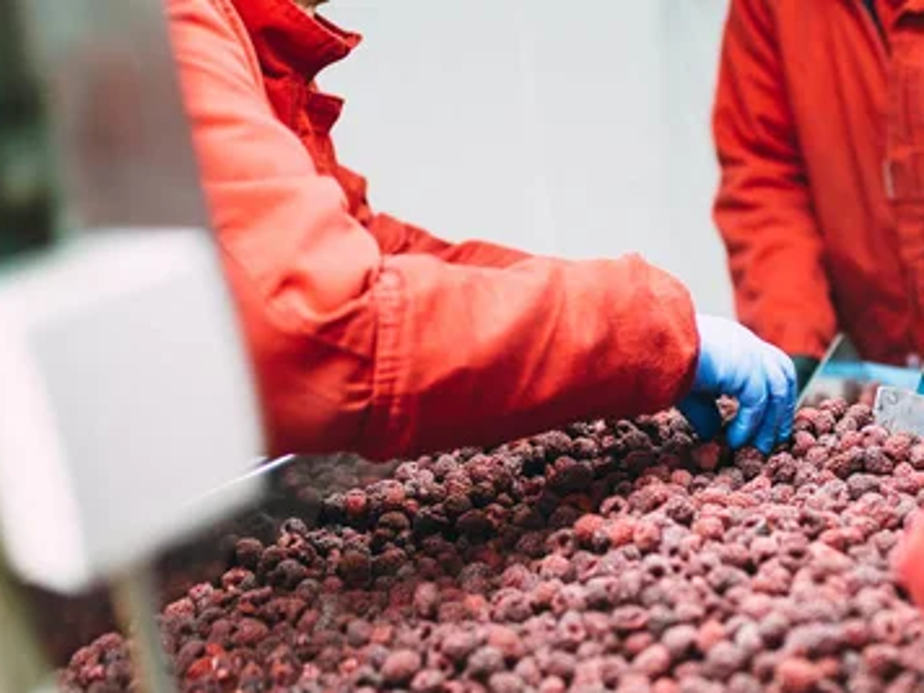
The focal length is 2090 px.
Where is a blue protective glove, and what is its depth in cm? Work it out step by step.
Position in the image: (741, 382)
Endpoints: (704, 315), (772, 447)
Size in pixels = sqrt((772 - 704)^2 + (447 - 315)^2) = 148 px
Real size ≈ 12.0 cm
Distance from the camera = focal length * real size / size in pixels = 2090 * 12.0 / 148 = 169.5 cm
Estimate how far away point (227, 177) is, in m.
1.411
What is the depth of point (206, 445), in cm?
104.4
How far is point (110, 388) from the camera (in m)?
0.988
